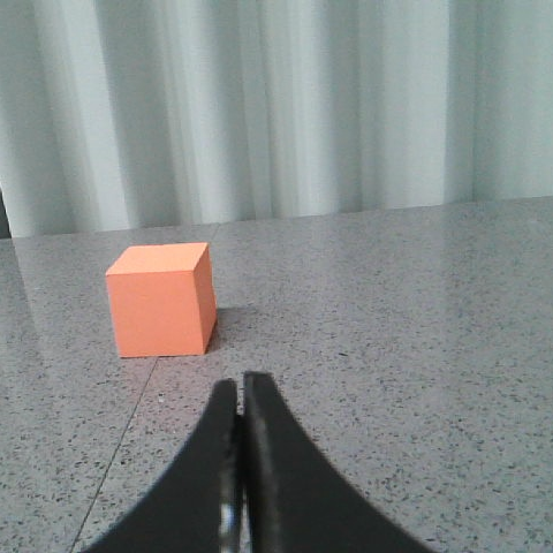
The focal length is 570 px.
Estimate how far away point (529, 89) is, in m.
0.65
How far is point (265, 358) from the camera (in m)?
0.37
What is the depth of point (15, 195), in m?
0.74
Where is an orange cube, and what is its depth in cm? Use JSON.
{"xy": [159, 285], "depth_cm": 37.2}
